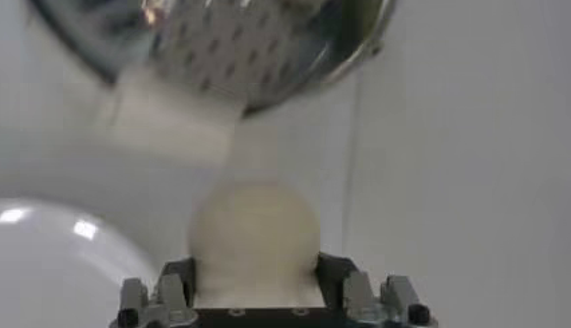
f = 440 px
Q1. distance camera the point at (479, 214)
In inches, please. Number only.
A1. 24.9

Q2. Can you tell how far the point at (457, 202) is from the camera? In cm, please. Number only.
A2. 62.3

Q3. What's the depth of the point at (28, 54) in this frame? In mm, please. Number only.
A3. 407

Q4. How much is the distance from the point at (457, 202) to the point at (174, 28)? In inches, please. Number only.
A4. 17.9

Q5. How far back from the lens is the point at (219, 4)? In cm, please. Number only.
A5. 35.8

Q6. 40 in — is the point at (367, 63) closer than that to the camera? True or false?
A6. true

